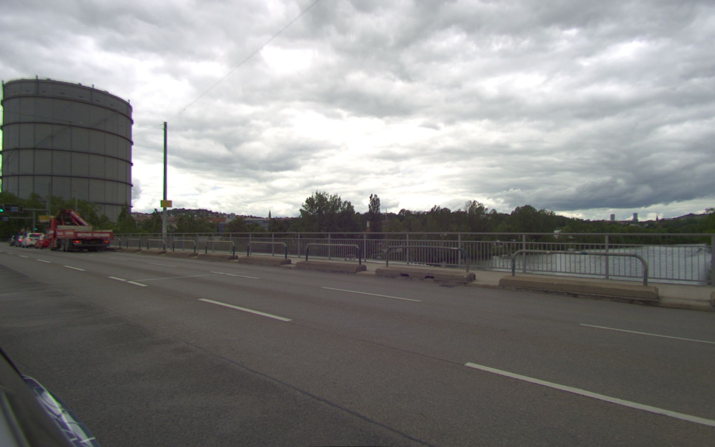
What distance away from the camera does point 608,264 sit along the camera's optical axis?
10.7 m

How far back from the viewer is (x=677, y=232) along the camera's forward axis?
385 inches

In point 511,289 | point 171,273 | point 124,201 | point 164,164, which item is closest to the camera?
point 511,289

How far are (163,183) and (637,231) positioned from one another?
33114mm

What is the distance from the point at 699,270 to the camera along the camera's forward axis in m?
9.60

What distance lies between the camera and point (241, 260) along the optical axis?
1794 cm

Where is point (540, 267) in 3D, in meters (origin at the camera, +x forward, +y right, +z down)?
(11.97, 6.09, 1.41)

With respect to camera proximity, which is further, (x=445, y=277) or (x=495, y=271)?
(x=495, y=271)

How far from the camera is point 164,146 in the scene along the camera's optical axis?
1285 inches

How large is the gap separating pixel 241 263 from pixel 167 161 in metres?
20.0

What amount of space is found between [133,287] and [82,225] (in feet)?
99.6

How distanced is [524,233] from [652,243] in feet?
10.8

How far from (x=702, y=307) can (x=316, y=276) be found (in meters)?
9.49

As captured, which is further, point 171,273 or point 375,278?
point 171,273

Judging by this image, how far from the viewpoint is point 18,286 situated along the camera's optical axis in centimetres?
972

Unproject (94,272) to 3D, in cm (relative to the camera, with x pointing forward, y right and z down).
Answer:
(1262, -875, 165)

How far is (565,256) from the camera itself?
11.3 metres

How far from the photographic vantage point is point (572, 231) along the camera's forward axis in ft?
37.2

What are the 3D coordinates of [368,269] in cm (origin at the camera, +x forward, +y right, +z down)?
(1352, 58, 168)

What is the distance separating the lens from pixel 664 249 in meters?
9.97

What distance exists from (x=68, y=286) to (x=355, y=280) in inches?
299

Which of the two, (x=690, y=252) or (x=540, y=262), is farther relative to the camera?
(x=540, y=262)

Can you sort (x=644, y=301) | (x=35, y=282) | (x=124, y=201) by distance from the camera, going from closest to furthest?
1. (x=644, y=301)
2. (x=35, y=282)
3. (x=124, y=201)
